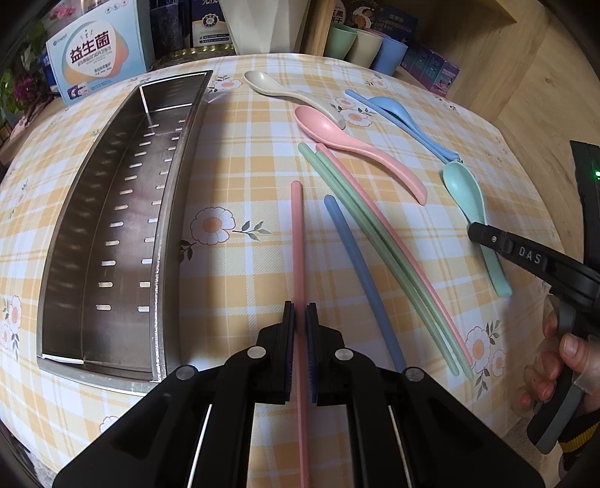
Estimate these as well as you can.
1. Relative to the camera, is point (440, 88) nearer than point (384, 310)? Answer in JSON.
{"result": false}
2. Relative to the camera, is point (117, 280) nearer than point (435, 247)? Answer in JSON.
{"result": true}
3. Relative to the camera, is point (373, 162) nearer than point (301, 80)? Answer in JSON.
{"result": true}
4. What's the z-distance of point (354, 219) from the camera (inches)? Round it. Answer in JSON.
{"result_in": 7}
5. How long would a straight line from point (440, 88) to point (384, 310) be (inches)? Round it. Answer in JSON.
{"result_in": 26}
6. Please give distance of point (373, 162) from point (301, 80). (Unit: inches) Round it. Answer in JSON.
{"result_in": 7}
7. What is the Euclidean distance between point (354, 219) and point (435, 247) (inches)? Round it. Answer in JSON.
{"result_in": 3}
